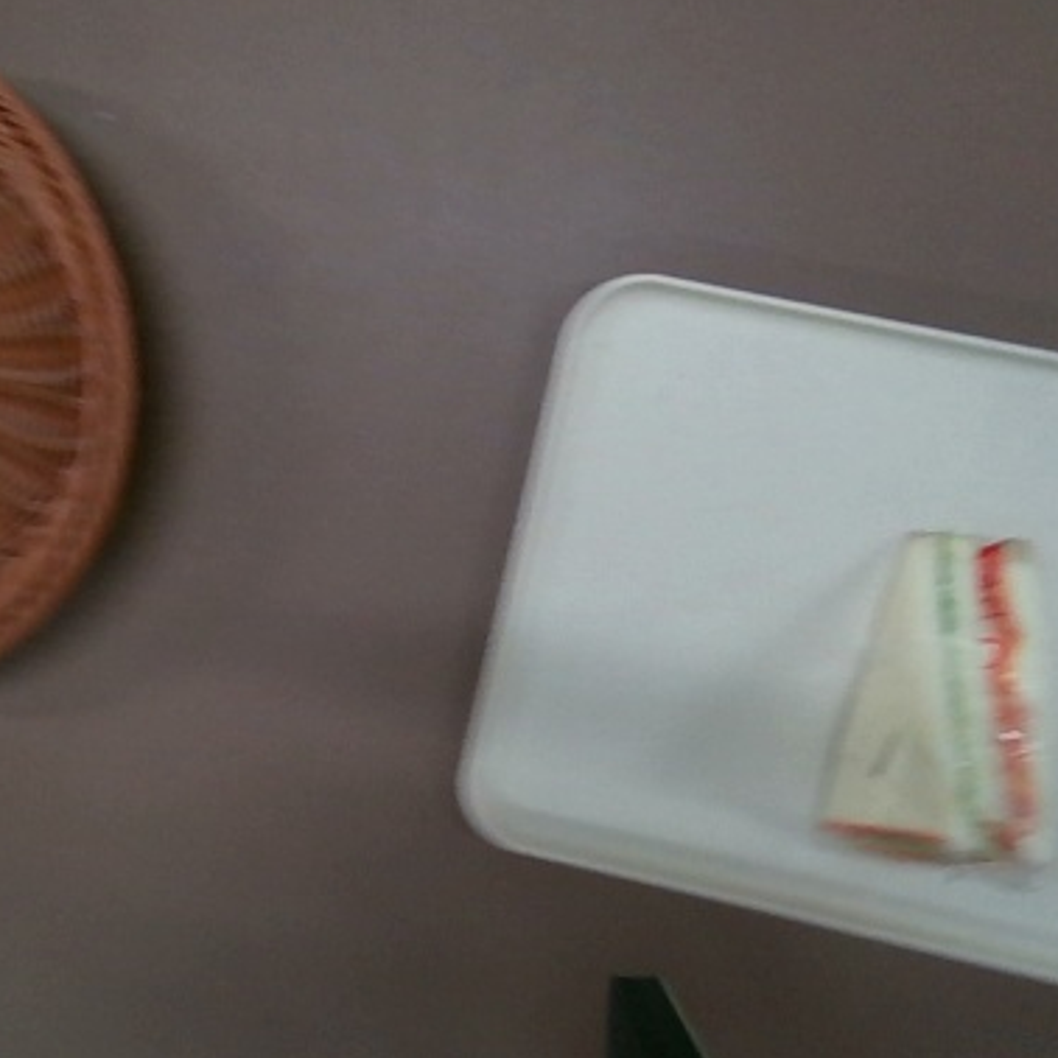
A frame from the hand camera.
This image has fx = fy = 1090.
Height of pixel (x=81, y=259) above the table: 5.7 centimetres
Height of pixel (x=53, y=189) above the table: 5.6 centimetres
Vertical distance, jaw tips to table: 35.1 centimetres
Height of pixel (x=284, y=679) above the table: 0.0 centimetres
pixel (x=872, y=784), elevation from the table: 2.3 centimetres
